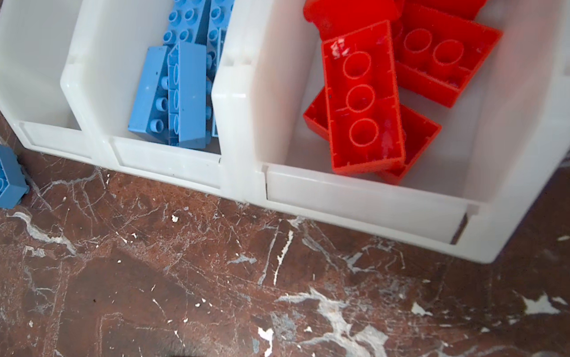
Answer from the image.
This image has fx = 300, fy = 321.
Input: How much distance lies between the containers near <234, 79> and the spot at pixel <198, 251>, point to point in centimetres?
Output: Straight line: 12.6 centimetres.
